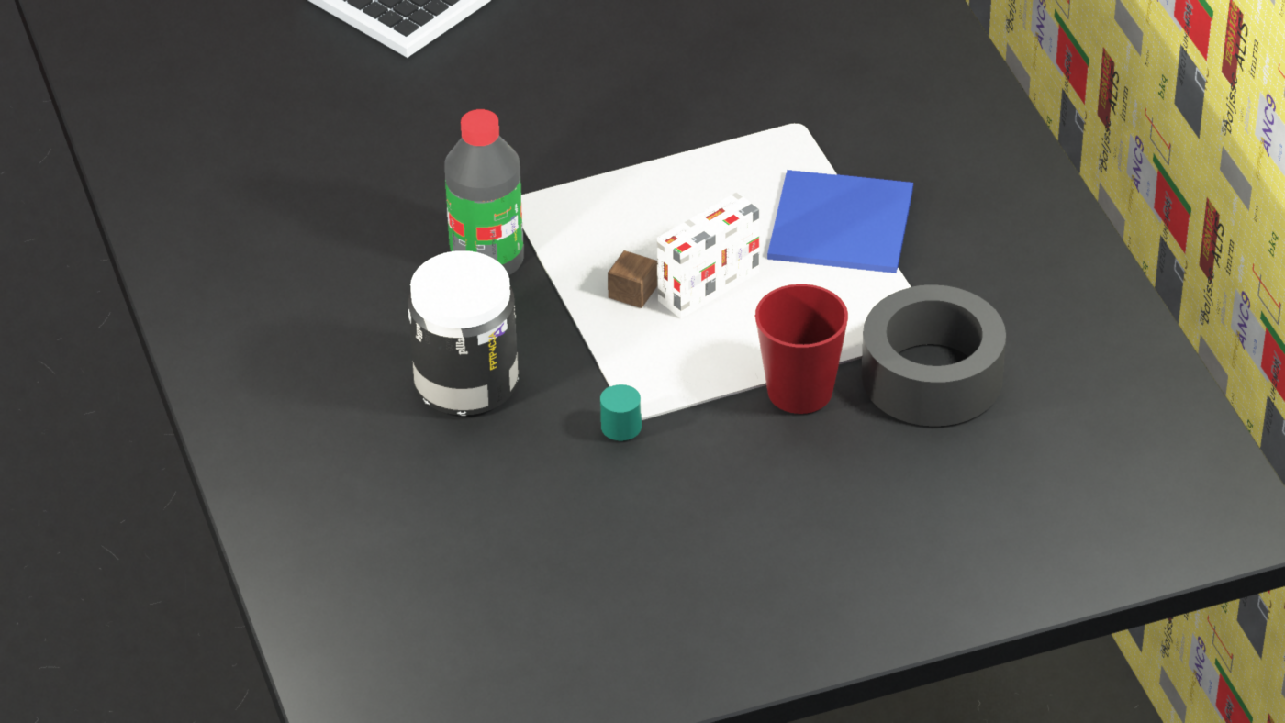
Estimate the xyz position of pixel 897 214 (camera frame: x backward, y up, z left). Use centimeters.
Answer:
(-321.1, 12.3, -21.2)

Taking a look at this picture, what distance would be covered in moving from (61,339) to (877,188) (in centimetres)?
142.5

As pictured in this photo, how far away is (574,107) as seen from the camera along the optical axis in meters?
3.332

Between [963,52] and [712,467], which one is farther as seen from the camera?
[963,52]

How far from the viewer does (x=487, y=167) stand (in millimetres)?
3101

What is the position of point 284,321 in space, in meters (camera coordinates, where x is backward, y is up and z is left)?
(-3.141, 0.032, 0.291)

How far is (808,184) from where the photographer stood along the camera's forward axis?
3.240 m

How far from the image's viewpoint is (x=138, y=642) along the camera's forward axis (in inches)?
158.71

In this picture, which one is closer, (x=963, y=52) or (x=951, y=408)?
(x=951, y=408)

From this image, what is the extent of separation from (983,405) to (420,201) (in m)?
0.526

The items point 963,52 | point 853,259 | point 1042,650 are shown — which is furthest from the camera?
point 963,52

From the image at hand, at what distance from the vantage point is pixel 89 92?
335.7 cm

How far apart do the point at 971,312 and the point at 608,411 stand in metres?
0.302

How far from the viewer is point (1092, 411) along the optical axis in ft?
10.014

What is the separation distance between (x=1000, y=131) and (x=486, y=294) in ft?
1.784

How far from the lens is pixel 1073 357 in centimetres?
309.8

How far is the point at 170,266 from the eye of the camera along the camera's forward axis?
3191mm
